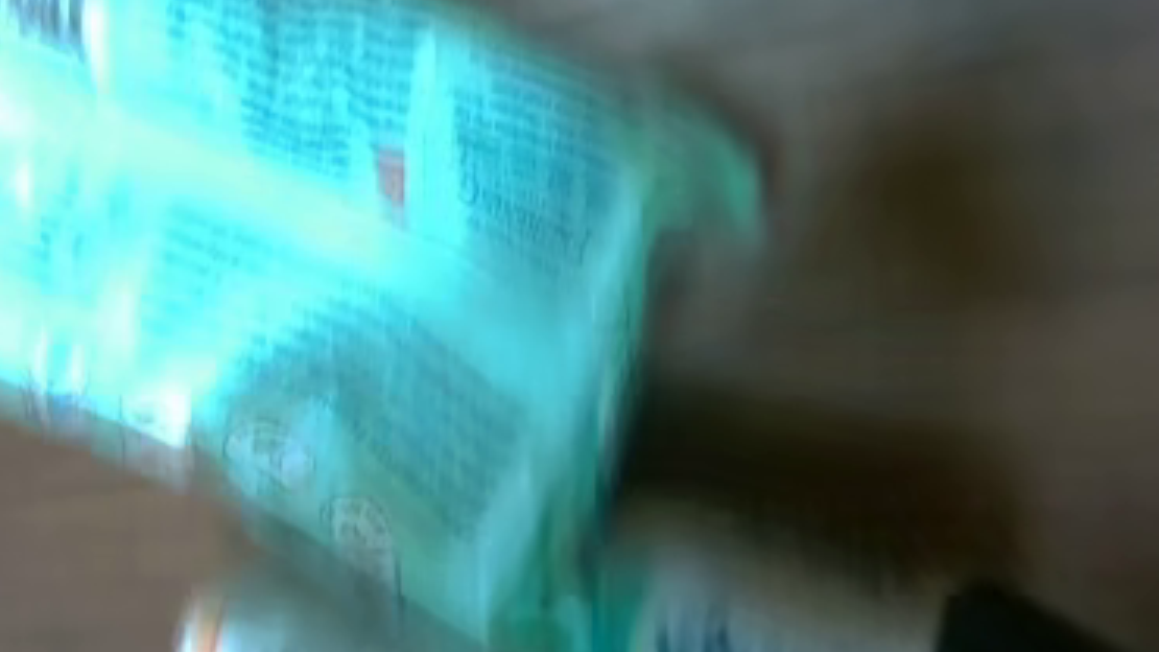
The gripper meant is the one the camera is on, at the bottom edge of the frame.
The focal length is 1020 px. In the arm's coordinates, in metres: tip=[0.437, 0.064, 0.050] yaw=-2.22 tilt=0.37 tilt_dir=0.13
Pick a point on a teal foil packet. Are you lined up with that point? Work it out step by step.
Teal foil packet: at (308, 208)
Spot straight below the gripper: (562, 472)
Error right in the image ~ -0.033 m
Error up in the image ~ 0.034 m
Image right, in the arm's axes = (cos(yaw), sin(yaw)) = (cos(-2.22), sin(-2.22)) = (-0.605, -0.797)
Image up, in the arm's axes = (-sin(yaw), cos(yaw)) = (0.797, -0.605)
Move = error right * image right + error up * image up = -0.033 * (-0.605, -0.797) + 0.034 * (0.797, -0.605) = (0.047, 0.006) m
Goal = tip + move = (0.437, 0.064) + (0.047, 0.006) = (0.484, 0.070) m
Distance to move = sqrt(0.047**2 + 0.006**2) = 0.047 m
Lined up (within 0.02 m)? 0.047 >= 0.02, so no
